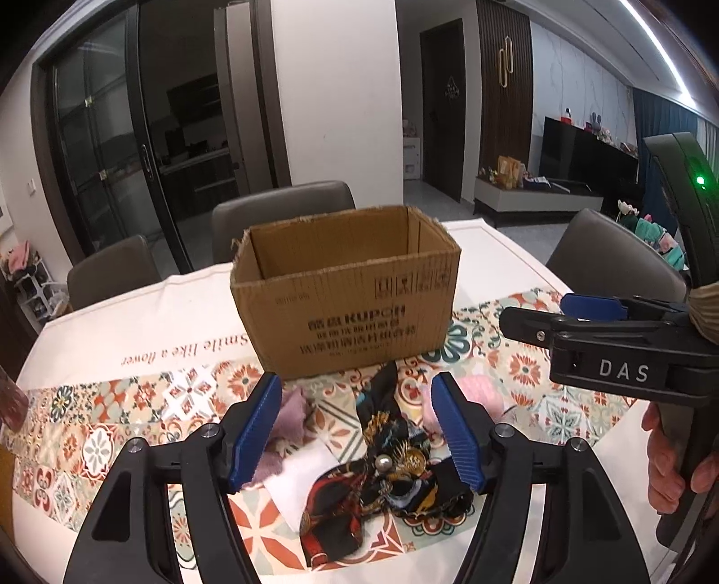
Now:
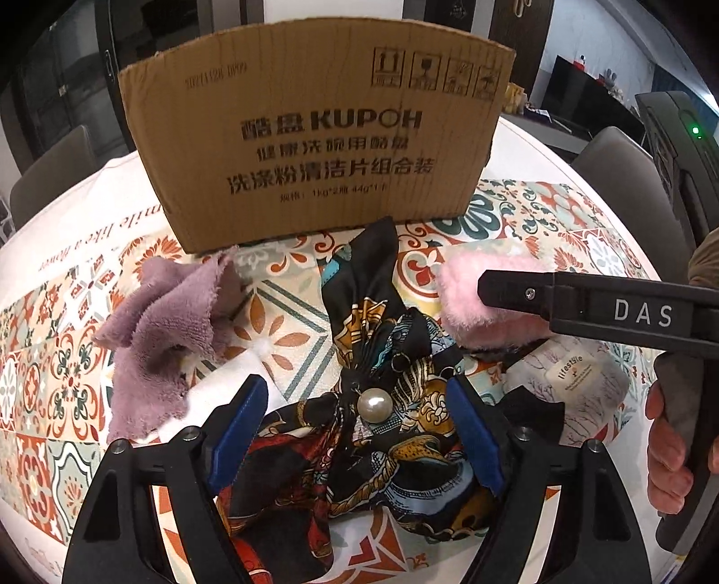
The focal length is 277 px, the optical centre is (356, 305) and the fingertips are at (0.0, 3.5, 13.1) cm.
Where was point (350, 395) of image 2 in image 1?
[371, 458]
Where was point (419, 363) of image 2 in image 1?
[403, 442]
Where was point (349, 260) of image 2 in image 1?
[369, 391]
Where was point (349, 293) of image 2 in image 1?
[370, 409]
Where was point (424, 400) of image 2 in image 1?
[406, 459]
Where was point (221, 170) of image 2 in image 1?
[296, 342]
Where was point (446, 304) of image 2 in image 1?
[422, 411]
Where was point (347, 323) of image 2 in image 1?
[369, 424]
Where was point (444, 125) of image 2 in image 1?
[419, 307]
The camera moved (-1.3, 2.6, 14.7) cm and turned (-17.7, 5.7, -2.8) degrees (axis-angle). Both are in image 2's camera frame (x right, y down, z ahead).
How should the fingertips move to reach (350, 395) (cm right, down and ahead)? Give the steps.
Same point in image 1: (371, 458)
Lens distortion: too large to triangulate
Depth by eye ~ 12.5 cm
Right of the camera = (x - centre x) * depth / focal length = (350 - 356) * 12.5 / 277 = -0.3 cm
Down from the camera = (y - centre y) * depth / focal length = (395 - 305) * 12.5 / 277 = 4.1 cm
Offset = (right, down, depth) - fingertips = (-0.3, 4.1, 12.5) - (0.0, 3.5, 13.1) = (-0.3, 0.6, -0.6) cm
If I closed now, would that point be between the fingertips? yes
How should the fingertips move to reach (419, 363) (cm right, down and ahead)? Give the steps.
Same point in image 1: (403, 442)
Lens distortion: too large to triangulate
Depth by eye ~ 11.9 cm
Right of the camera = (x - centre x) * depth / focal length = (419 - 356) * 11.9 / 277 = 2.7 cm
Down from the camera = (y - centre y) * depth / focal length = (363 - 305) * 11.9 / 277 = 2.5 cm
Offset = (right, down, depth) - fingertips = (2.7, 2.5, 11.9) - (0.0, 3.5, 13.1) = (2.7, -1.0, -1.2) cm
If I closed now, would that point be between the fingertips? maybe
